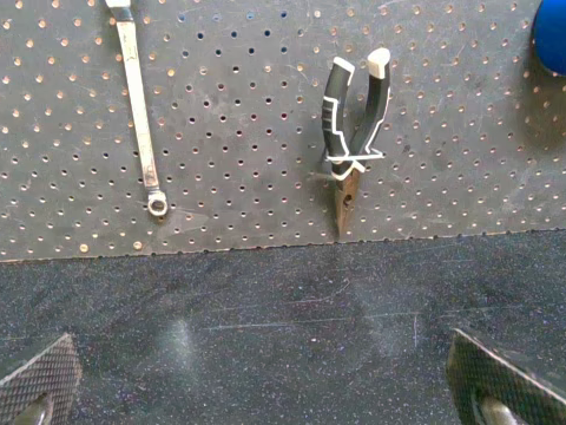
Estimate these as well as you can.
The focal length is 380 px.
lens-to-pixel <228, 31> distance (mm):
291
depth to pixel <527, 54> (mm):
331
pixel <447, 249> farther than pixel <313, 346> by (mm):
105
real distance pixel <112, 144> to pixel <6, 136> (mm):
88
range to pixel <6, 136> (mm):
302
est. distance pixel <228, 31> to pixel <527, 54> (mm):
247
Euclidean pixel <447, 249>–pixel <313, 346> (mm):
184
